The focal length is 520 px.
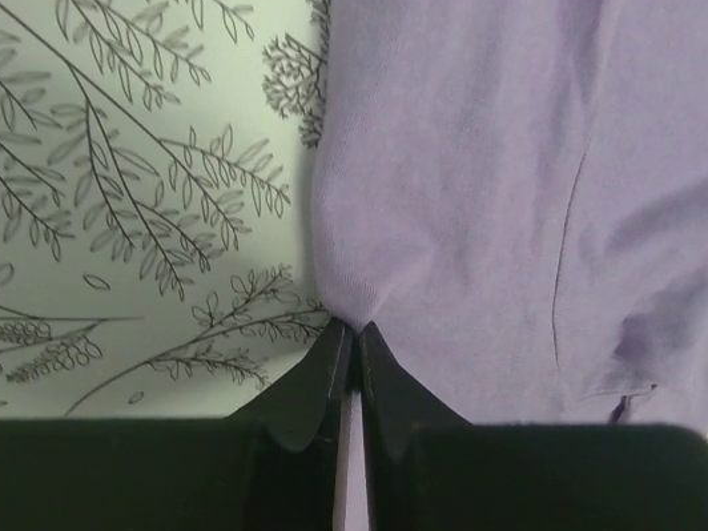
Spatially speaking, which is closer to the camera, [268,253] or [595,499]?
[595,499]

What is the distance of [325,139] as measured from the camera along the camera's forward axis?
0.12 meters

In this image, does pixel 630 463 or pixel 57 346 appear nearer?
pixel 630 463

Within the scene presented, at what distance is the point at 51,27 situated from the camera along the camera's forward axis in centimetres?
9.2

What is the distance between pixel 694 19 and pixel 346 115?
4.71 inches

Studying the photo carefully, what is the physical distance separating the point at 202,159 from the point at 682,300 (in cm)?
19.7

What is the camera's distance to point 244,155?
0.386 ft

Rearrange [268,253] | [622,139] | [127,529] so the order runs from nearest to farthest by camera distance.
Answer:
[127,529]
[268,253]
[622,139]

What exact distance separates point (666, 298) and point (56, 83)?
8.65 inches

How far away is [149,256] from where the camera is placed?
118 mm

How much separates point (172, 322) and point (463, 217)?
0.272 feet

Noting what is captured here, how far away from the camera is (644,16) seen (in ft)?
0.49

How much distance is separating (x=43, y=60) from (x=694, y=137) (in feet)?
0.64

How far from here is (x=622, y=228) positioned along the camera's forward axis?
183mm

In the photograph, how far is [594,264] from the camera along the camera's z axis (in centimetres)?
18.4

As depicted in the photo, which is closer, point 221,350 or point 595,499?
point 595,499

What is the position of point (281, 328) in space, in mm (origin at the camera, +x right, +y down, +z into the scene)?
(-20, 17, 142)

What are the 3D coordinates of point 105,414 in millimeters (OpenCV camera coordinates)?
(-62, 37, 129)

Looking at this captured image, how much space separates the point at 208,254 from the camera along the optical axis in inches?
4.87

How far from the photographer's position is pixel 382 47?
0.12 m

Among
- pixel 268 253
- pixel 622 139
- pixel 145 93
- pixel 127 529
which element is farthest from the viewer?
pixel 622 139

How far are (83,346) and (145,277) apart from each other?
22 millimetres

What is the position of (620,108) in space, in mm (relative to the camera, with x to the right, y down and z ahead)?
(82, -49, 160)
